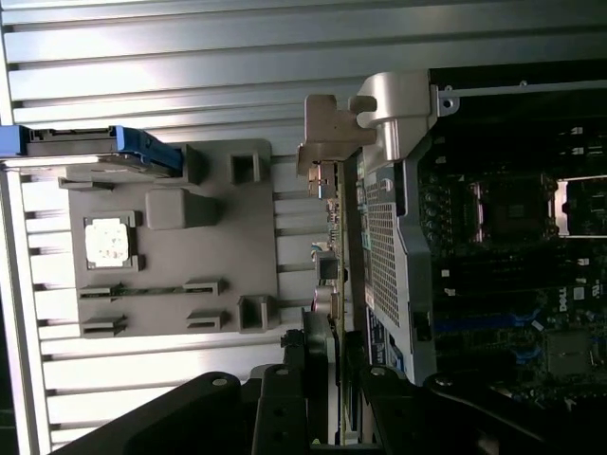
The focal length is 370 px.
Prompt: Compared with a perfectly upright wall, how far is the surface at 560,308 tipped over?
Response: Approximately 88 degrees.

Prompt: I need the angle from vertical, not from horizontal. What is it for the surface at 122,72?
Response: Approximately 90 degrees.

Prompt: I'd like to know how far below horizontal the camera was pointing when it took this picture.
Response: Approximately 88 degrees.

